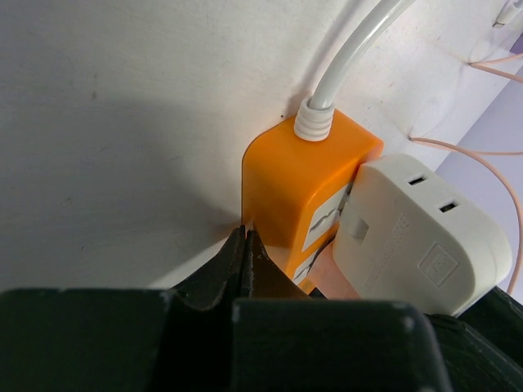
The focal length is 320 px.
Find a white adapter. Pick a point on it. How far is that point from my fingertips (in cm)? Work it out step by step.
Where the fingertips would meet: pixel (247, 236), depth: about 14.9 cm
White adapter: pixel (414, 244), depth: about 11.1 cm
Forward = object depth - fingertip depth = 11.1 - 14.9 = -3.8 cm
Right of the fingertips: about 6.0 cm
Down from the fingertips: about -0.1 cm
Distance = sqrt(forward^2 + right^2 + down^2) = sqrt((-3.8)^2 + 6.0^2 + (-0.1)^2) = 7.1 cm
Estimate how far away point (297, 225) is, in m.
0.117
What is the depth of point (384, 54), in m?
0.147
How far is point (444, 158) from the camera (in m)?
0.602
